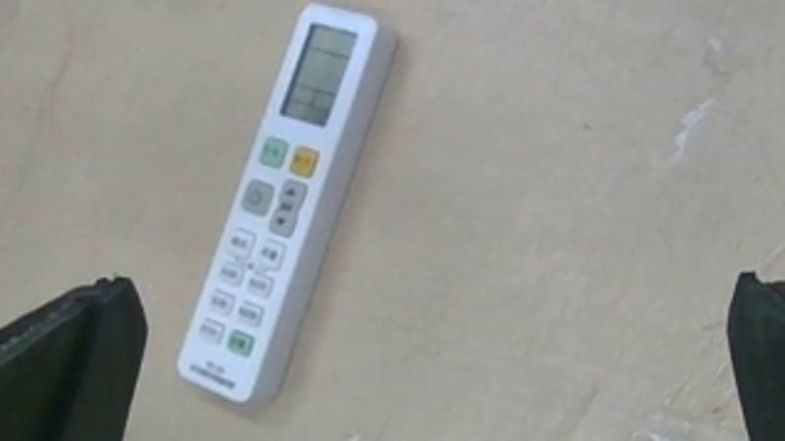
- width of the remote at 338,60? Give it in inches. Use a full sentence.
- From the image, the width of the remote at 338,60 is estimated at 1.5 inches.
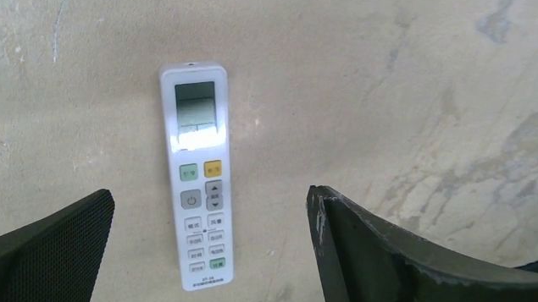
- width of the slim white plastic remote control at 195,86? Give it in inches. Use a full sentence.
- From the image, the width of the slim white plastic remote control at 195,86 is estimated at 1.4 inches.
